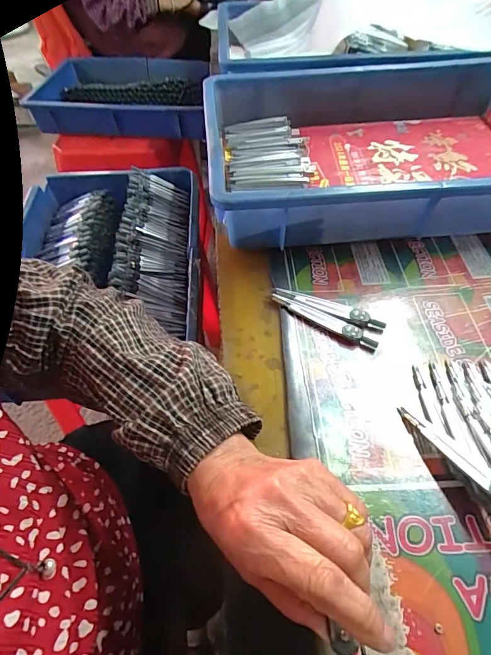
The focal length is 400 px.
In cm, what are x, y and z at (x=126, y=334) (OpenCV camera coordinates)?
(-9.4, 0.6, 31.3)

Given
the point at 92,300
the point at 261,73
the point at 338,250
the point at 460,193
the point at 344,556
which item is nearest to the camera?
the point at 344,556

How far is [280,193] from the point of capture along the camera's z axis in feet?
1.216

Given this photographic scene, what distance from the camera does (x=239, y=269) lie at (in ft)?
1.385

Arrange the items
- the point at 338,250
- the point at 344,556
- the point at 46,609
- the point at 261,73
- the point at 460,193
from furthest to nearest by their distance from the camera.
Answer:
the point at 261,73 > the point at 338,250 > the point at 460,193 > the point at 46,609 > the point at 344,556

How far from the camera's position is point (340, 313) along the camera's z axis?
376 millimetres

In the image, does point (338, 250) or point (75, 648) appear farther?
point (338, 250)

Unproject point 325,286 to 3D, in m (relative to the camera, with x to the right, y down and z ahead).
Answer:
(0.082, -0.042, 0.408)

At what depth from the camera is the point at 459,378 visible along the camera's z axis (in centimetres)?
33.2

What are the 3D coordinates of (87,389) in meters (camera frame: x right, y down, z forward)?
(-0.123, 0.048, 0.308)

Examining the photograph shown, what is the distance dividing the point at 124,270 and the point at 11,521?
36.5cm

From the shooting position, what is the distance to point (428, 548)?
26.2cm

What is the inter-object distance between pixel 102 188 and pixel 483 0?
2.307ft

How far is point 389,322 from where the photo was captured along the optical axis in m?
0.372

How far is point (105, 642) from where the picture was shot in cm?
29.8

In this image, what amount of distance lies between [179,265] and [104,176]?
0.235m

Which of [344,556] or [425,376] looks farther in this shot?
[425,376]

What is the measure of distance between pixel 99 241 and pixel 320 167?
1.202 feet

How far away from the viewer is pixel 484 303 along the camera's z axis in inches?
15.31

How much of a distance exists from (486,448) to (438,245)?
23.5 cm

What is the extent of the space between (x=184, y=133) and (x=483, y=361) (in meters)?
0.803

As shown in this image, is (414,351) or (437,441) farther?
(414,351)

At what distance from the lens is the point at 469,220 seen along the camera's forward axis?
0.418 metres
